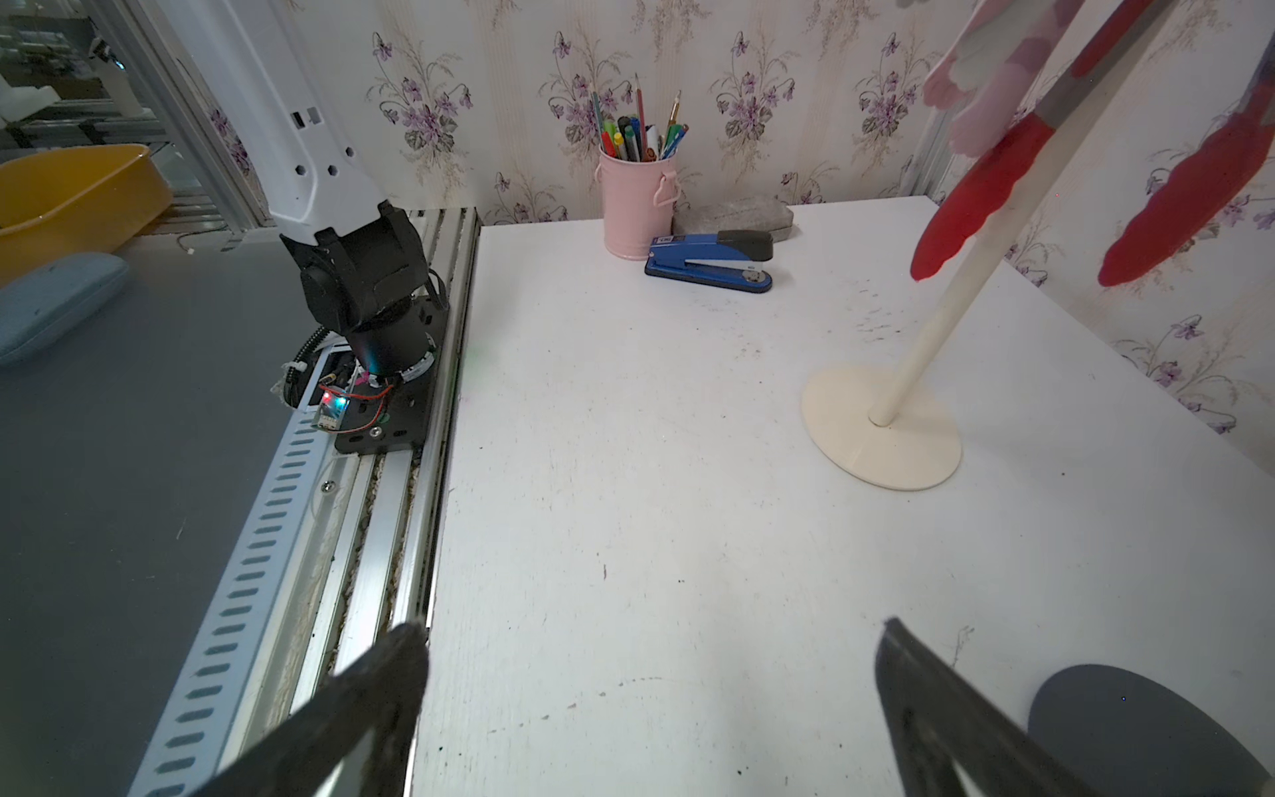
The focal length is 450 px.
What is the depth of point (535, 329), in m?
0.490
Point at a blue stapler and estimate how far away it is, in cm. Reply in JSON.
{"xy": [692, 258], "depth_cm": 54.1}
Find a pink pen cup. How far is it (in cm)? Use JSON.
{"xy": [639, 186], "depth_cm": 51.6}
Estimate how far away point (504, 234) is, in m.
0.615
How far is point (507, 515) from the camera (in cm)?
34.7
